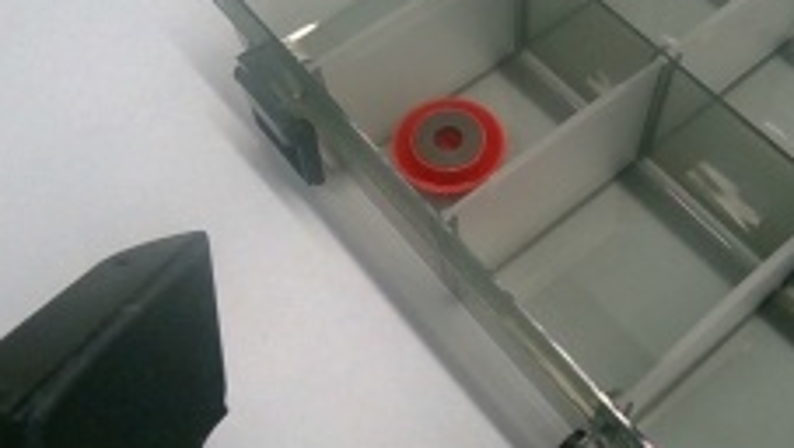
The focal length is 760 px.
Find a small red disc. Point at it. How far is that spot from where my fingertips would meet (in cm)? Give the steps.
Where the fingertips would meet: pixel (545, 278), depth ≈ 11.2 cm
Small red disc: pixel (445, 145), depth ≈ 19.8 cm
Forward = object depth - fingertip depth = 19.8 - 11.2 = 8.6 cm
Right of the fingertips ≈ -1.9 cm
Down from the fingertips ≈ -2.9 cm
Total distance = √(forward² + right² + down²) = √(8.6² + (-1.9)² + (-2.9)²) = 9.3 cm
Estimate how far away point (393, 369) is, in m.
0.179
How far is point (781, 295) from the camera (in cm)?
18.3
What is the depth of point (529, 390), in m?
0.176
